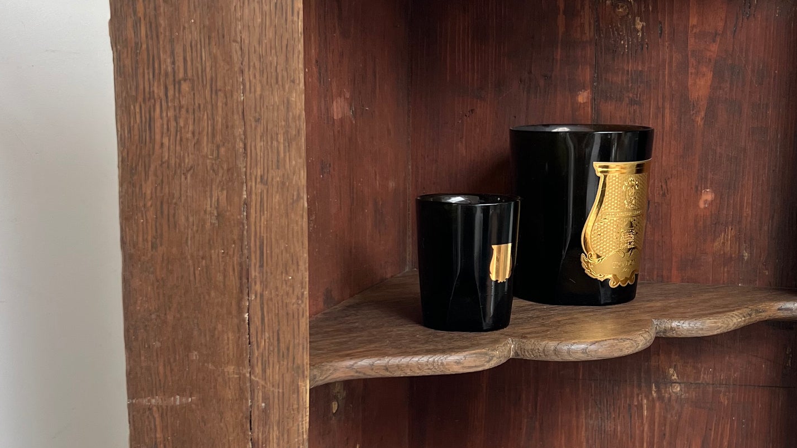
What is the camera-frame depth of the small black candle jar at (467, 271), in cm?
74.4
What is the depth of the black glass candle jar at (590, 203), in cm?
83.5
